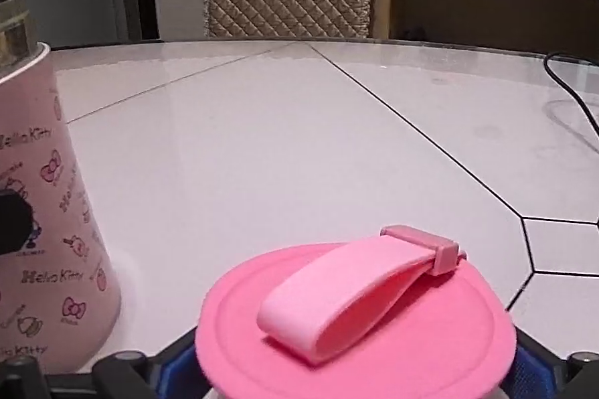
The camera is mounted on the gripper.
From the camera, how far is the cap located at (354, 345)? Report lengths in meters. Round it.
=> 0.12 m
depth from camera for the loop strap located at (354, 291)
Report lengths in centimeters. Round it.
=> 12 cm
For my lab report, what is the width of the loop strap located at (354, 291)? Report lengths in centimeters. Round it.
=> 2 cm
